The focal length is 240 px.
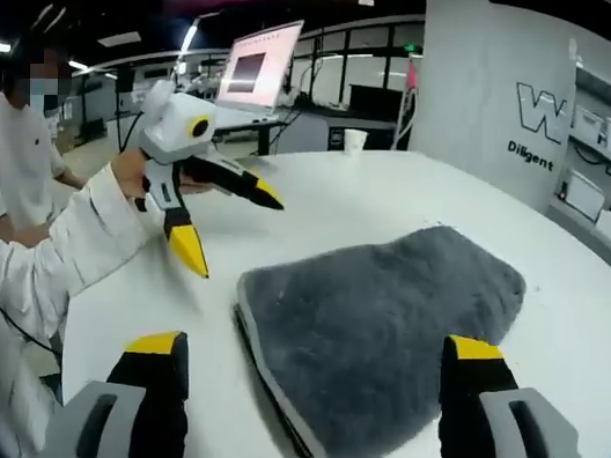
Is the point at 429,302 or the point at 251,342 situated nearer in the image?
the point at 251,342

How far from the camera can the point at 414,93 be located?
7.017ft

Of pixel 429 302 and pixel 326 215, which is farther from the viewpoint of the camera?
pixel 326 215

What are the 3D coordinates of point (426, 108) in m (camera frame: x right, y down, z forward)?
(1.325, -1.326, 2.219)

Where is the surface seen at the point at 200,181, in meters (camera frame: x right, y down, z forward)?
(-0.136, -0.062, 0.293)

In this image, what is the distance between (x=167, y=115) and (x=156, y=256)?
0.176 m

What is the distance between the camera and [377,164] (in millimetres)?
720

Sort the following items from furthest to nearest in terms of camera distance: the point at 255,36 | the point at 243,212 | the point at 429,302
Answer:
the point at 255,36
the point at 243,212
the point at 429,302

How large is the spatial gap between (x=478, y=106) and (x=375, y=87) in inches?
69.21

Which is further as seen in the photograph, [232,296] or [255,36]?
[255,36]

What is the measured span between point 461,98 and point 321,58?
339.6 cm

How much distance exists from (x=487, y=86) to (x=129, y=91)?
4356 mm

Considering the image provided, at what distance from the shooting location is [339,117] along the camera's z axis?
83.27 inches

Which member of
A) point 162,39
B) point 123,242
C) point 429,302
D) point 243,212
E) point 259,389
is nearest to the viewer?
point 259,389

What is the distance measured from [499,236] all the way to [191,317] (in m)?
0.565

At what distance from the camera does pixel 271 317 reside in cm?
19.2

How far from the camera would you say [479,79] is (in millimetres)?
1653

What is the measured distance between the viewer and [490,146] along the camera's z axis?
6.104 ft

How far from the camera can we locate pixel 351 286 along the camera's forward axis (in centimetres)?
22.3

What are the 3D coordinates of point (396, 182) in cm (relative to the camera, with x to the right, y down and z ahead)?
(23.5, -12.1, 59.8)

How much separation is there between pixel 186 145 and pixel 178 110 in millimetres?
40

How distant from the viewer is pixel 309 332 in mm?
173

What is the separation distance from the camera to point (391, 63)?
9.778 feet
